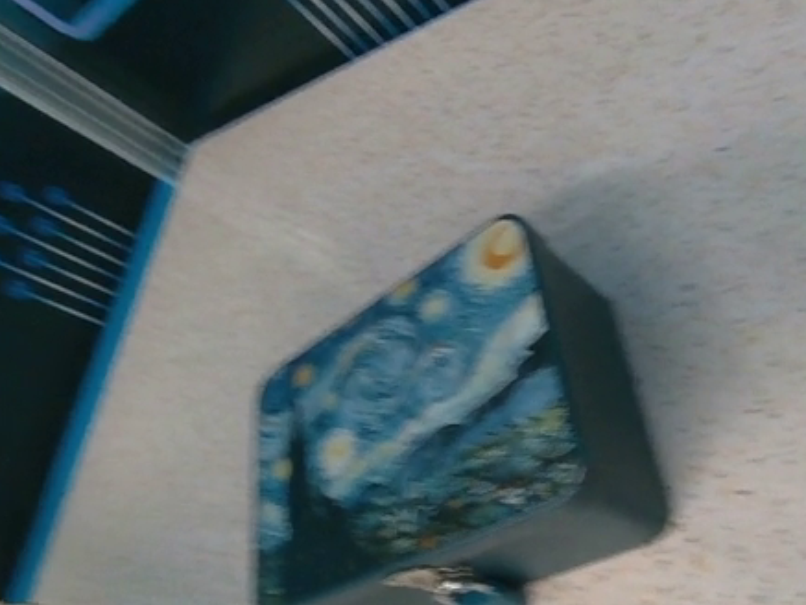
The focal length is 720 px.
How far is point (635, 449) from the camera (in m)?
0.278
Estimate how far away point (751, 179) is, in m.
0.314
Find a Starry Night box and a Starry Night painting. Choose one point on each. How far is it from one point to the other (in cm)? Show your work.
Starry Night box: at (460, 432), depth ≈ 27.4 cm
Starry Night painting: at (415, 432), depth ≈ 28.9 cm
Gap across the image ≈ 1.7 cm
Depth gap = 28.9 - 27.4 = 1.5 cm
Distance = sqrt(gap across the image^2 + depth gap^2) = sqrt(1.7^2 + 1.5^2) = 2.3 cm
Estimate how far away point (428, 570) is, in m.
0.276
